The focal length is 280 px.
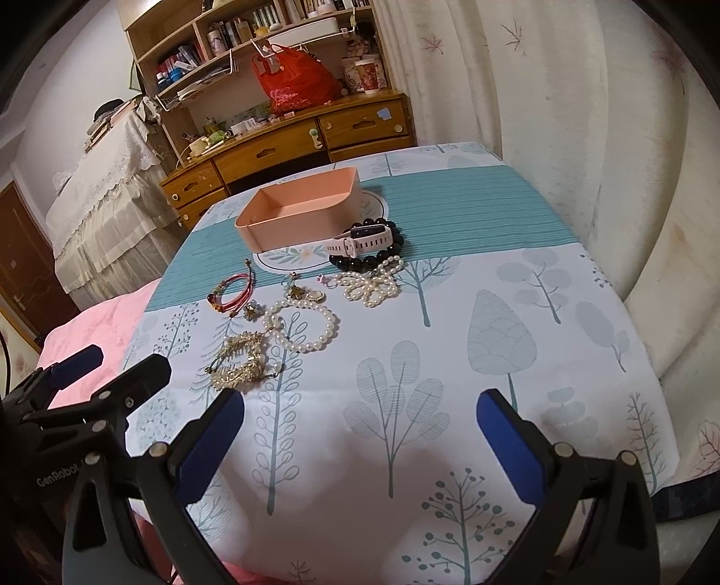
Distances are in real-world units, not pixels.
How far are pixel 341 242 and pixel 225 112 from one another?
1593 mm

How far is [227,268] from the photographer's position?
0.369 m

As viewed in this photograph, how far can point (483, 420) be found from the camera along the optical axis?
0.100 metres

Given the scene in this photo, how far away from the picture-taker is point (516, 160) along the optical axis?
1.162ft

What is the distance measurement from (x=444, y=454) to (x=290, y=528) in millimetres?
123

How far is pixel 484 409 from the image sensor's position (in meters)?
0.100

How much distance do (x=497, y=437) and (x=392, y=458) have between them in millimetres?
103

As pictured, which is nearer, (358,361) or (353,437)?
(353,437)

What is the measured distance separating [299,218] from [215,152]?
3.210ft

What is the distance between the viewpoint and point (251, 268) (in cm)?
34.8

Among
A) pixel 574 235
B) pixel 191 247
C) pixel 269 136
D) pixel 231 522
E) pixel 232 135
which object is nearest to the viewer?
pixel 231 522

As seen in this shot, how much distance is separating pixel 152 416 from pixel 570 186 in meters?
0.591

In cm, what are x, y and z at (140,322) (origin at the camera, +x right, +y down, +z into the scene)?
(-37.4, 2.1, 35.6)

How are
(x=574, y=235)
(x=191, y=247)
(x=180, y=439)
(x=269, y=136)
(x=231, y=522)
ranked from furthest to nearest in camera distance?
(x=269, y=136) > (x=191, y=247) > (x=574, y=235) > (x=231, y=522) > (x=180, y=439)

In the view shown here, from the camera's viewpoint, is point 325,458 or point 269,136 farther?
point 269,136

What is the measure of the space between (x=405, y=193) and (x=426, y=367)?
0.280 metres

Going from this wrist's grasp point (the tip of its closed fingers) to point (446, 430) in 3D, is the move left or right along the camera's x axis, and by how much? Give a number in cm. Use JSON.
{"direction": "right", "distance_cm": 5.8}

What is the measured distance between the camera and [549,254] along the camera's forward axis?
0.244 meters

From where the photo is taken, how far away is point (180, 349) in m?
0.288

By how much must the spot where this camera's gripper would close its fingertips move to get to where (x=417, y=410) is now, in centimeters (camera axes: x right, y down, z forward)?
(3.9, 3.5, 5.7)

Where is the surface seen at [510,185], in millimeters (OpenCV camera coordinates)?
(227, -190, 344)

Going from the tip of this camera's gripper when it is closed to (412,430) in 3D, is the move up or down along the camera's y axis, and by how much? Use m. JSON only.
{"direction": "down", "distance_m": 0.047}

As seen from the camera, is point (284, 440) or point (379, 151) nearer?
point (284, 440)

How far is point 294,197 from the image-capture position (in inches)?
16.99

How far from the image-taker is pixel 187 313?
32.8 centimetres

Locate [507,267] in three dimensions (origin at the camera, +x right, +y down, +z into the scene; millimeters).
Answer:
(147, -42, 247)

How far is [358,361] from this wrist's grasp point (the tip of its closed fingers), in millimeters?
95
